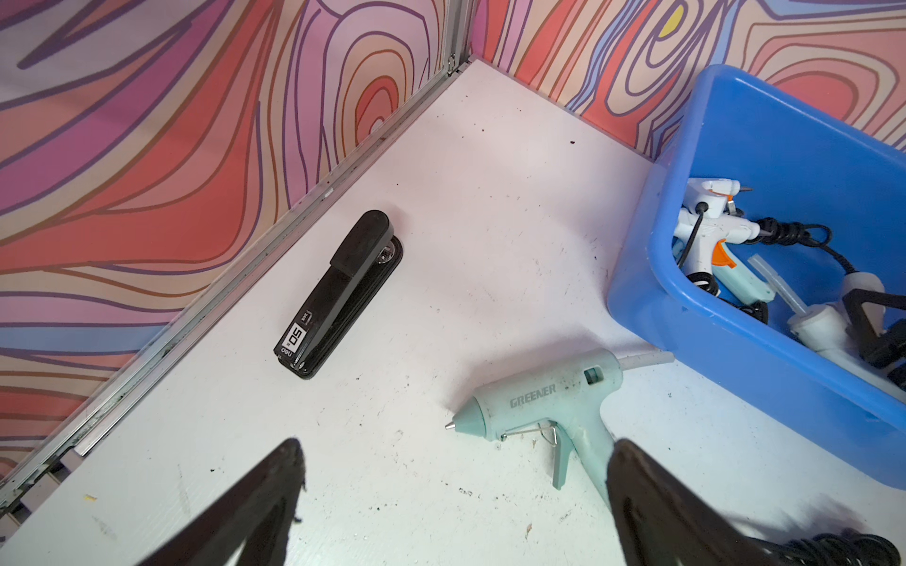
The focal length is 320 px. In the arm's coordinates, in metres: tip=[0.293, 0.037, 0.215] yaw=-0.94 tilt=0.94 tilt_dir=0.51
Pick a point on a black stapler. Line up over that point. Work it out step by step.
Black stapler: pixel (366, 258)
Going straight down, the gripper lands at: (417, 449)
Gap right in the image ≈ -0.056 m
Gap up in the image ≈ 0.141 m
Image right, in the arm's axes = (cos(yaw), sin(yaw)) = (cos(-0.94), sin(-0.94)) = (0.590, -0.808)
Image up, in the arm's axes = (-sin(yaw), cos(yaw)) = (0.808, 0.590)
Move = gap right × image right + gap up × image up = -0.056 × (0.590, -0.808) + 0.141 × (0.808, 0.590) = (0.081, 0.128) m
Goal = tip + move = (0.293, 0.037) + (0.081, 0.128) = (0.374, 0.165) m
Length of the move = √(0.081² + 0.128²) = 0.151 m
Lined up already (within 0.02 m)? 0.151 ≥ 0.02, so no
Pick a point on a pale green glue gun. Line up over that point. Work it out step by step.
Pale green glue gun: pixel (558, 394)
Going straight down, the gripper lands at: (417, 449)
Gap right in the image ≈ 0.117 m
Gap up in the image ≈ 0.040 m
Image right, in the arm's axes = (cos(yaw), sin(yaw)) = (cos(-0.94), sin(-0.94)) = (0.590, -0.808)
Image up, in the arm's axes = (-sin(yaw), cos(yaw)) = (0.808, 0.590)
Move = gap right × image right + gap up × image up = 0.117 × (0.590, -0.808) + 0.040 × (0.808, 0.590) = (0.101, -0.071) m
Goal = tip + move = (0.293, 0.037) + (0.101, -0.071) = (0.394, -0.034) m
Length of the move = √(0.101² + (-0.071)²) = 0.123 m
Lined up already (within 0.02 m)? 0.123 ≥ 0.02, so no
